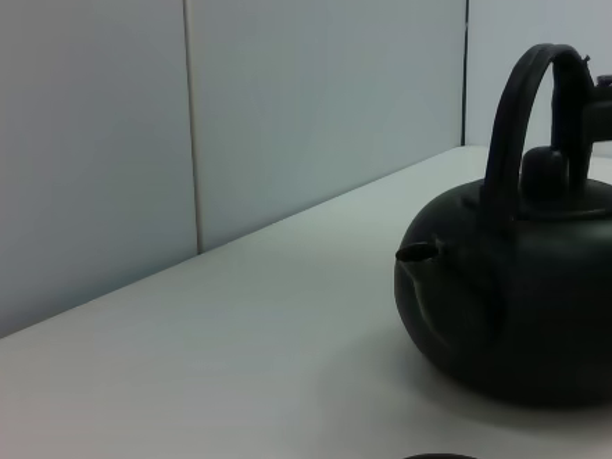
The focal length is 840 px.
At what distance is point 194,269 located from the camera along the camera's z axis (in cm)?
57.0

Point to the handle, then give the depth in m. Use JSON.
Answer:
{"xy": [522, 129], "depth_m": 0.358}

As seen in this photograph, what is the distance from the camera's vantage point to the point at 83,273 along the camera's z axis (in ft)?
1.718

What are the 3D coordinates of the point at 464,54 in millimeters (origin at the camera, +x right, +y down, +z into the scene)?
(159, -177, 859)

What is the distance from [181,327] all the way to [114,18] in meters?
0.191

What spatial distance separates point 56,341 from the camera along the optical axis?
1.534 feet

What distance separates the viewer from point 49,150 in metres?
0.485

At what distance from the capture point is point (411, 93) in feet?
2.590

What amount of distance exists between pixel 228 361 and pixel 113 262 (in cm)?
14.1

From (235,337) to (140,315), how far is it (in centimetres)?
6.8

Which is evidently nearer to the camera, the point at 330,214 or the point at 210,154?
the point at 210,154

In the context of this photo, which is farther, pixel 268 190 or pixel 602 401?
pixel 268 190

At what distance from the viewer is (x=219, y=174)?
23.78 inches

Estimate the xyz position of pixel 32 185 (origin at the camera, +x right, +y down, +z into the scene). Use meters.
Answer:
(-0.157, -0.026, 0.481)

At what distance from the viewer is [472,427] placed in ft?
1.223

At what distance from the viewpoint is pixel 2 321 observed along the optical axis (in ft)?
1.588

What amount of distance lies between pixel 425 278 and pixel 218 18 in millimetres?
296

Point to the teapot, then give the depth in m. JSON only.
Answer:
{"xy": [550, 302], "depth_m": 0.353}
